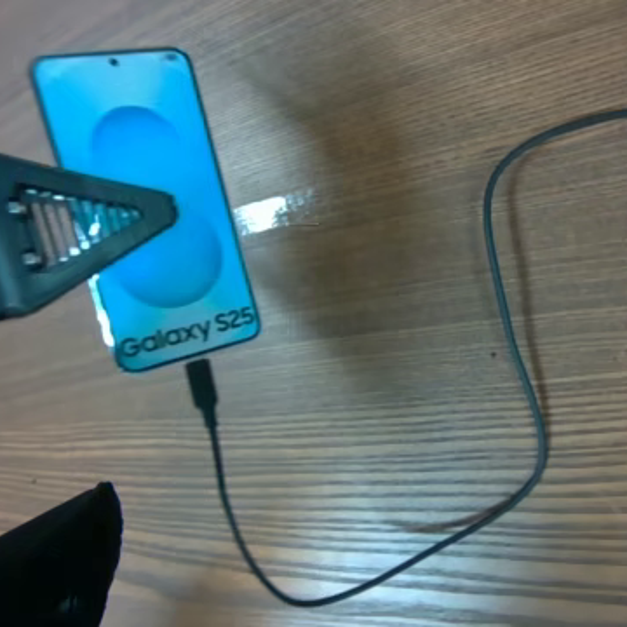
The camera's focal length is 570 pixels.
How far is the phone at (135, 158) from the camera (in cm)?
25.3
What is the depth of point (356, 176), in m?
0.329
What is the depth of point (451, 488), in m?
0.330
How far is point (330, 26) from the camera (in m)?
0.323
